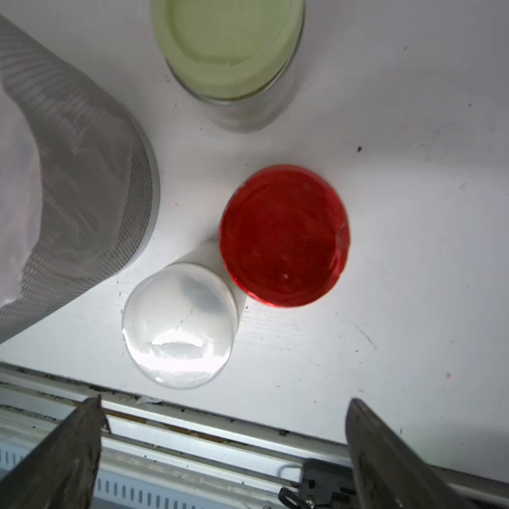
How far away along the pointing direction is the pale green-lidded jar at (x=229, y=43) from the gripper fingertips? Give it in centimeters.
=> 12.1 centimeters
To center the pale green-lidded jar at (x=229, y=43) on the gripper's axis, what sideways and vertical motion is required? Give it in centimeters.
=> 0.2 centimeters to the right / 11.3 centimeters up
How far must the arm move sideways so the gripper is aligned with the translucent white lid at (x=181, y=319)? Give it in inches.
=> 0.9 inches to the left
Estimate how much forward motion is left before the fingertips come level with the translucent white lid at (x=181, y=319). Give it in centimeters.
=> 5.7 centimeters
